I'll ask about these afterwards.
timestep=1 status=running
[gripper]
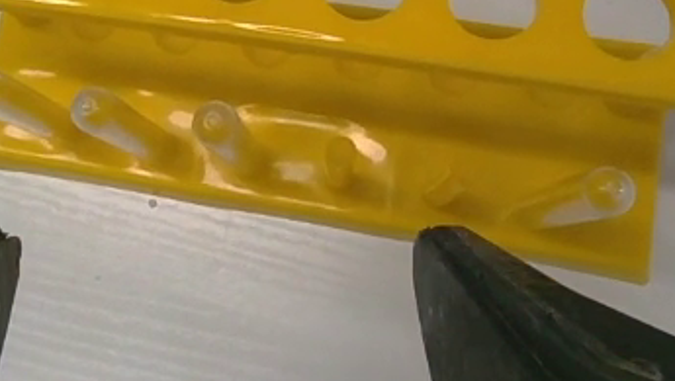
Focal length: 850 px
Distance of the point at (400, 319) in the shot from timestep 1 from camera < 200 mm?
No.

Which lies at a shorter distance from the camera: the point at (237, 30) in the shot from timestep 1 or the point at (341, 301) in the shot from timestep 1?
point at (237, 30) in the shot from timestep 1

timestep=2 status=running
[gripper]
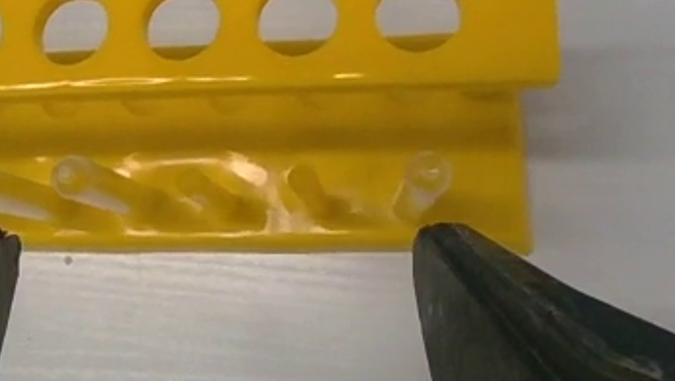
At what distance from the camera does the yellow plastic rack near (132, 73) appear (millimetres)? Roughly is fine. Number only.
224

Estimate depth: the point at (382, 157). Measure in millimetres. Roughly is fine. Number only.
298

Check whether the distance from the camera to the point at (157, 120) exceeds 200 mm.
Yes.

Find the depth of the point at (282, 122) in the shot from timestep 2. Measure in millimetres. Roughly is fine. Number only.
300

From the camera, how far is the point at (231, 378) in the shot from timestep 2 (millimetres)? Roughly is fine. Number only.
302

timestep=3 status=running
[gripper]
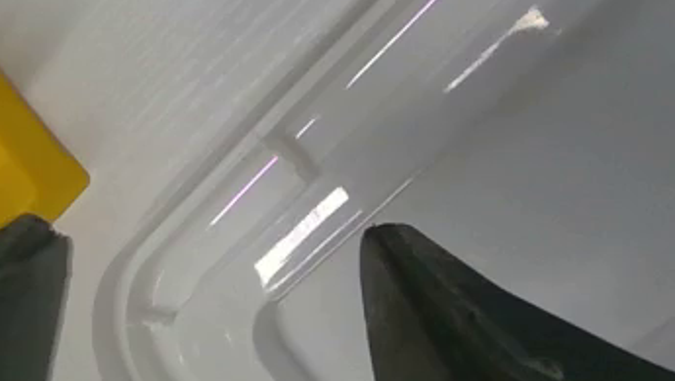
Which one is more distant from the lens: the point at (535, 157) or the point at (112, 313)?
point at (112, 313)

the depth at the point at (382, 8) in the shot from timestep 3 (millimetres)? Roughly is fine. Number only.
189

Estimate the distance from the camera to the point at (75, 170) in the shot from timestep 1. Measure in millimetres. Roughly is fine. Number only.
291

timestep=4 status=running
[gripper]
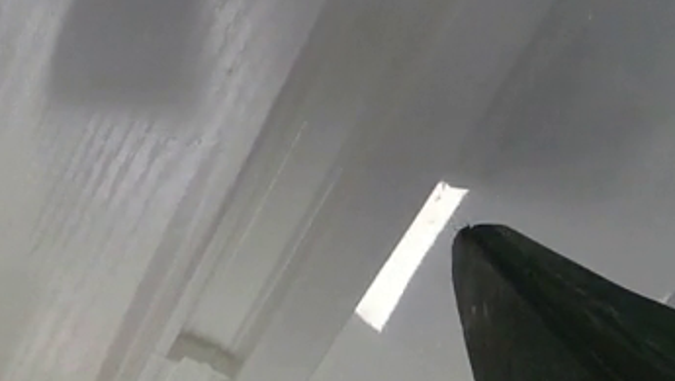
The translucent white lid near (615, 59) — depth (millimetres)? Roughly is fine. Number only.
158

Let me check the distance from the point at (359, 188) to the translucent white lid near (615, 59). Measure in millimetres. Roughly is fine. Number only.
53

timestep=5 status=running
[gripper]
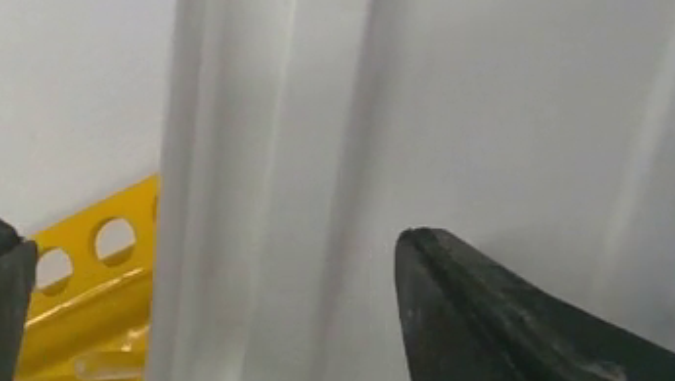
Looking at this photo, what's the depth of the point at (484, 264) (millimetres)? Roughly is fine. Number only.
123

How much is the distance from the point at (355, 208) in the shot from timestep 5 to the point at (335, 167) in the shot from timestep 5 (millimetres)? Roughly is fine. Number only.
8

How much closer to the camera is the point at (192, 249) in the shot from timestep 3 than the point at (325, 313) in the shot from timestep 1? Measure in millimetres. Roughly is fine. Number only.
73

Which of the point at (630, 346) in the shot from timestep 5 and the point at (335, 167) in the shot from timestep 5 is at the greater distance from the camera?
point at (335, 167) in the shot from timestep 5

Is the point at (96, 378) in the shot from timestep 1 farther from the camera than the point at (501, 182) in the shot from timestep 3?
Yes.

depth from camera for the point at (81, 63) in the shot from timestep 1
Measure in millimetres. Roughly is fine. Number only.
289

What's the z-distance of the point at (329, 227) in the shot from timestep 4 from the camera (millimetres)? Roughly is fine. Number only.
178

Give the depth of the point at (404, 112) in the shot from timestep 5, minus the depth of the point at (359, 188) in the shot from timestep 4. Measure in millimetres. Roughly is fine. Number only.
-31

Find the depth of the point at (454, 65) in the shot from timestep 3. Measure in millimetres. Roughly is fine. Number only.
186

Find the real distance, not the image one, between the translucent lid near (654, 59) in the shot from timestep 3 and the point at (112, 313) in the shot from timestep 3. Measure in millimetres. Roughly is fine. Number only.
152

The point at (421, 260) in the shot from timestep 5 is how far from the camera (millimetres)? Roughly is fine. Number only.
135

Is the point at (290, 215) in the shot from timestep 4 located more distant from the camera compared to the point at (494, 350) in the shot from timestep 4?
Yes.

